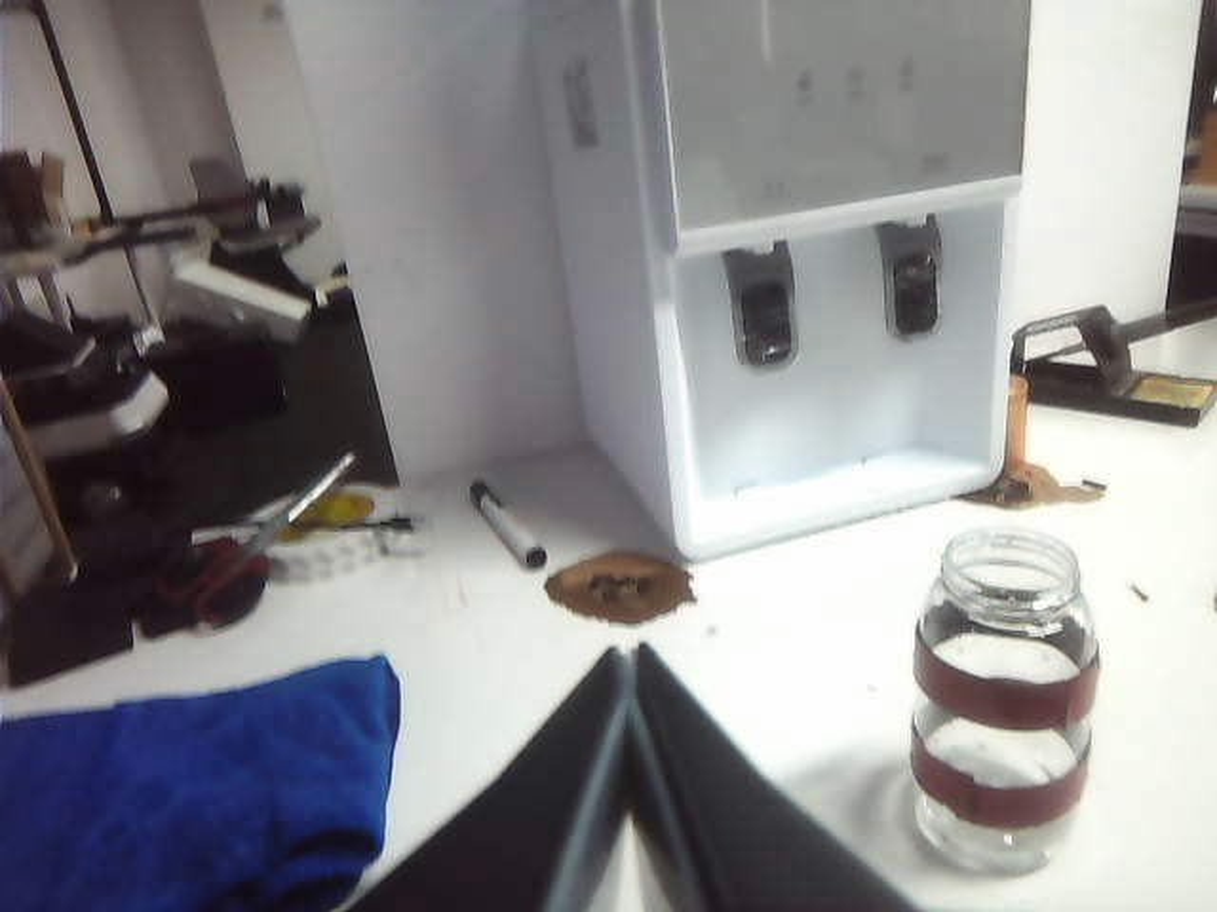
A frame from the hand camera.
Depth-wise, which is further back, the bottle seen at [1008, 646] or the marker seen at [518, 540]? marker
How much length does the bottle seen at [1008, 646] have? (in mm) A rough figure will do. 135
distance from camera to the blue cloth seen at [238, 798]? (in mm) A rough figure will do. 396
